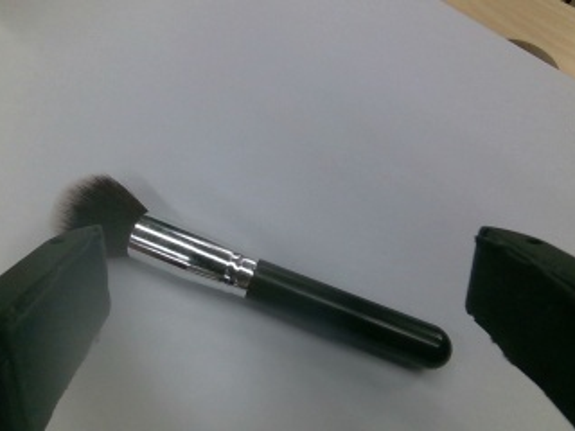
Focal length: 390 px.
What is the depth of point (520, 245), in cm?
8.1
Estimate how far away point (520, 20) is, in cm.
27.6
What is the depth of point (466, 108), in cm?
21.1
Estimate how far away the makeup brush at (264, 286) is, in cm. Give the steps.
Real size ≈ 15.5 cm
Edges: (64, 195), (437, 366)
Size in the image = √((437 - 64)² + (366 - 195)²) = 410 px
Depth = focal length · real size / size in the image = 390 · 15.5 / 410 = 14.7 cm
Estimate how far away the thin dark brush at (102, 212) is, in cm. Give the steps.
Real size ≈ 2.9 cm
Edges: (65, 194), (131, 227)
Size in the image = √((131 - 65)² + (227 - 194)²) = 74 px
Depth = focal length · real size / size in the image = 390 · 2.9 / 74 = 15.3 cm
